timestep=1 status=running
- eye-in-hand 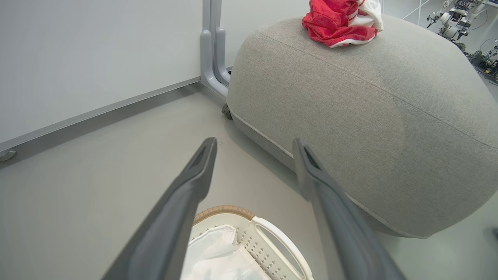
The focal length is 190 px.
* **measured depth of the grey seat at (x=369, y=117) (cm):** 31
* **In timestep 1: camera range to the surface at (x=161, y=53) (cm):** 55
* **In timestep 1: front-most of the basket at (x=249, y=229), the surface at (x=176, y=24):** basket at (x=249, y=229)
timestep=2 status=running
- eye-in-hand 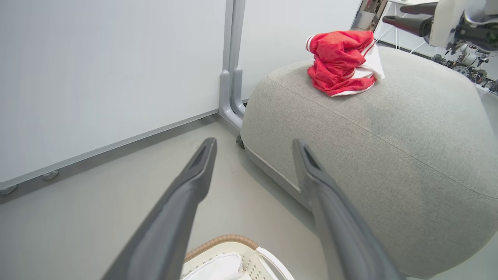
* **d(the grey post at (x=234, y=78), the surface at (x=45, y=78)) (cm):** 54
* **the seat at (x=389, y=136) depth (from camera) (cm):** 34
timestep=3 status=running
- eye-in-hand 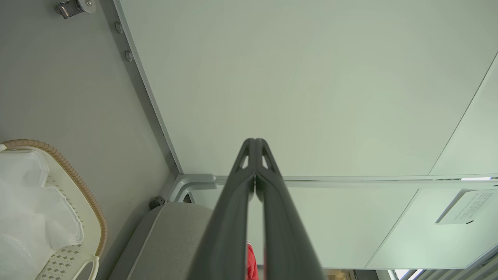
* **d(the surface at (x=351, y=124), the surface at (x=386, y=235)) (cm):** 89
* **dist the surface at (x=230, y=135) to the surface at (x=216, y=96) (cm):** 18
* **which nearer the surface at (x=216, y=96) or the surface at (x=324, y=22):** surface at (x=324, y=22)
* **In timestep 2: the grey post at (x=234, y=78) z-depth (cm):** 76
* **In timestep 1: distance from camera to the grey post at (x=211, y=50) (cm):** 69
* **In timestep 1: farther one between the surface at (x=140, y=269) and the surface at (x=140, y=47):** surface at (x=140, y=47)
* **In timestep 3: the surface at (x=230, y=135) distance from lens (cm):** 79
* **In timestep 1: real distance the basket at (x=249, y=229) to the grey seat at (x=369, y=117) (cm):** 27
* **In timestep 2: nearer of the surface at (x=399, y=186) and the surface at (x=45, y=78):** surface at (x=399, y=186)
